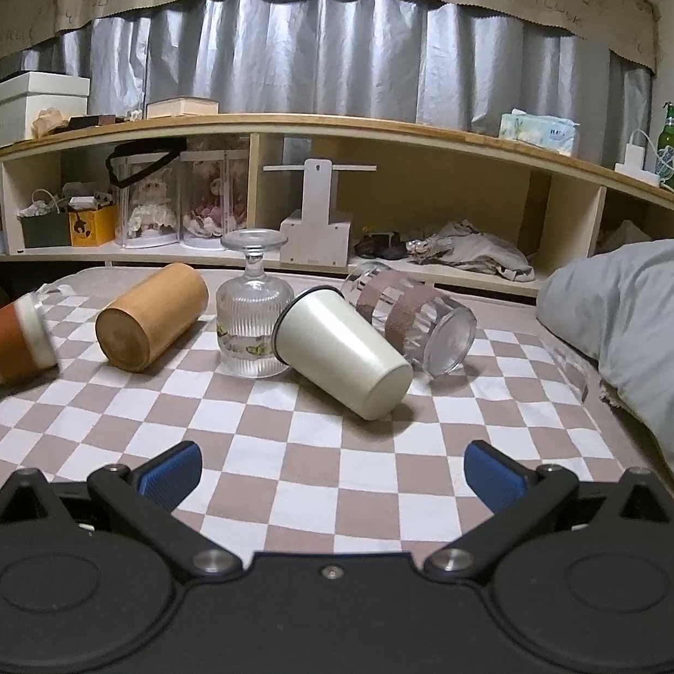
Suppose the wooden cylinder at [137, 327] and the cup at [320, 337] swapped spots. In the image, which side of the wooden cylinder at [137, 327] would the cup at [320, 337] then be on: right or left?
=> left
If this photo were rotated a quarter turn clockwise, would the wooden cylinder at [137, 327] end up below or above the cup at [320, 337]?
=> above
